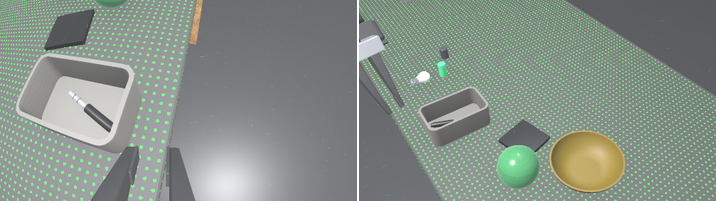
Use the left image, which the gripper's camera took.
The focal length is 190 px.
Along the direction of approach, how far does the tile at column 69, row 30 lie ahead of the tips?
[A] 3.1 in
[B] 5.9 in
[B]
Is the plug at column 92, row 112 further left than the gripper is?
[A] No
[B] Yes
[B]
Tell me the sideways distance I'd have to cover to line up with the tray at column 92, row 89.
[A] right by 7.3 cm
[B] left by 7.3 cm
[B]
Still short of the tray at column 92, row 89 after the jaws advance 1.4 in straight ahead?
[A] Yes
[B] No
[A]
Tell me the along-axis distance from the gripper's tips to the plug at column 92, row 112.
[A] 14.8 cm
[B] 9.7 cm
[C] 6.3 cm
[C]
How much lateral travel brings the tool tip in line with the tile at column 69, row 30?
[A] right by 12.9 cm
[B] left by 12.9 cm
[B]
